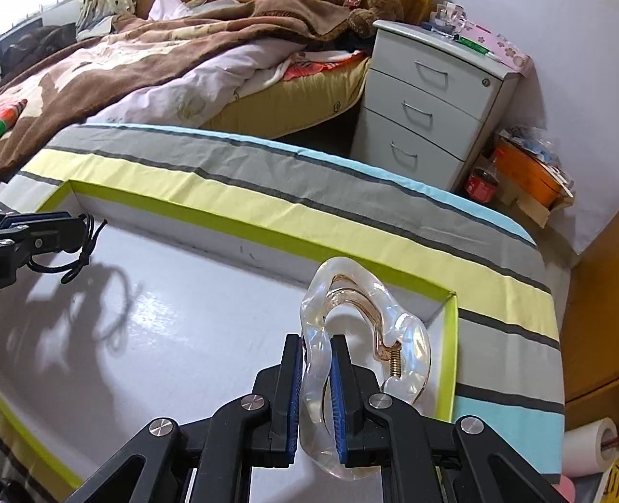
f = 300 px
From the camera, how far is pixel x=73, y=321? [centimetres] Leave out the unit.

13.3

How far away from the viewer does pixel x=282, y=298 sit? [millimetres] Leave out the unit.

162

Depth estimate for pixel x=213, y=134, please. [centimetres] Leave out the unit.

26.4

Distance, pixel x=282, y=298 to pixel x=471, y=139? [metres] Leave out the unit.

0.778

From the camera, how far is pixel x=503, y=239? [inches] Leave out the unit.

8.7

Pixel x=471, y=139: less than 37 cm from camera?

no

